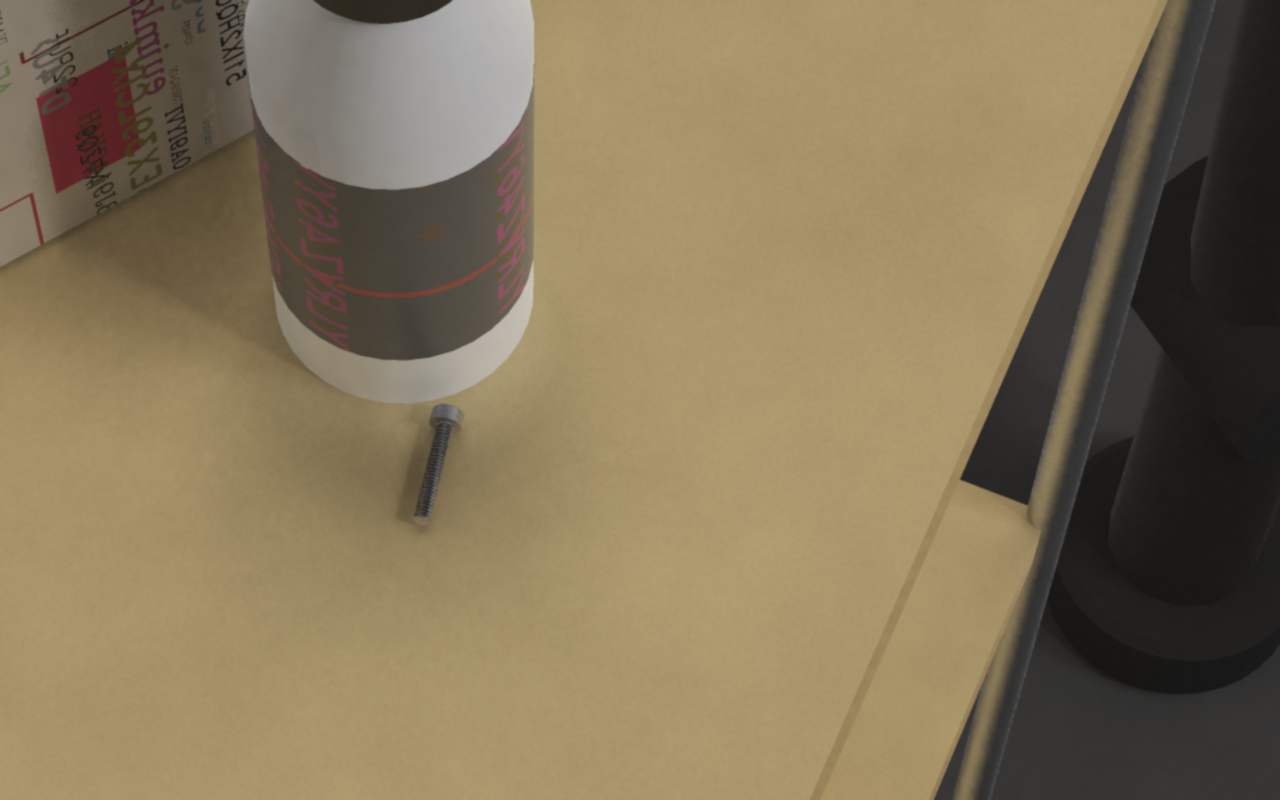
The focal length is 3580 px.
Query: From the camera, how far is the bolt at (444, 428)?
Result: 61.7 centimetres.
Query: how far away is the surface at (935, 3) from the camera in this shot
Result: 66.9 centimetres.
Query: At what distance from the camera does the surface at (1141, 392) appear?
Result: 130.9 centimetres.
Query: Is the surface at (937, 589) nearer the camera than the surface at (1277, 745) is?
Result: Yes.
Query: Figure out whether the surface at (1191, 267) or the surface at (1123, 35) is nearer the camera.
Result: The surface at (1123, 35).
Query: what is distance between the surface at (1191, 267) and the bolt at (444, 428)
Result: 50.5 centimetres.
